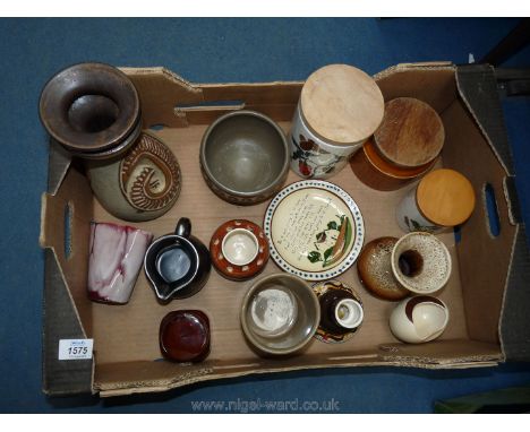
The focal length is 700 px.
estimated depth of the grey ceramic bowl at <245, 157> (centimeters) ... 92
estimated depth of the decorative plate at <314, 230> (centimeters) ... 93
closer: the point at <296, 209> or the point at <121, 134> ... point at <121, 134>
